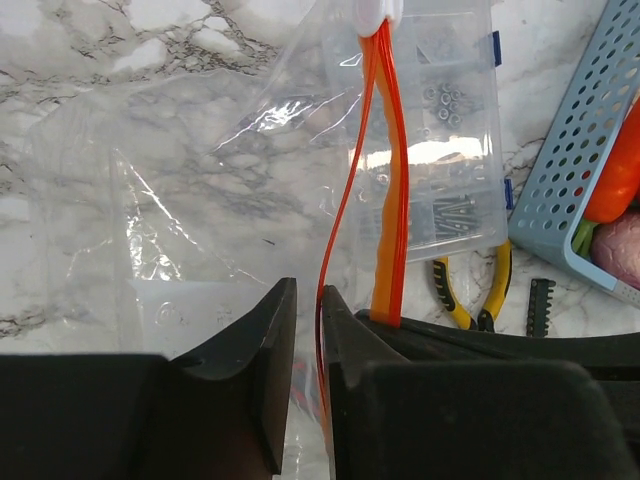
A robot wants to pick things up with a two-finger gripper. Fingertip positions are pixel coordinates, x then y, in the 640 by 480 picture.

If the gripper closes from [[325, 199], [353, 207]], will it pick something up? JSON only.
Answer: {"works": true}

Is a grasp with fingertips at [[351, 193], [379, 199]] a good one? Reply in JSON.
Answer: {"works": false, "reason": "misses"}

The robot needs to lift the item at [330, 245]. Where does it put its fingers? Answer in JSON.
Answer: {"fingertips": [[323, 202], [355, 206]]}

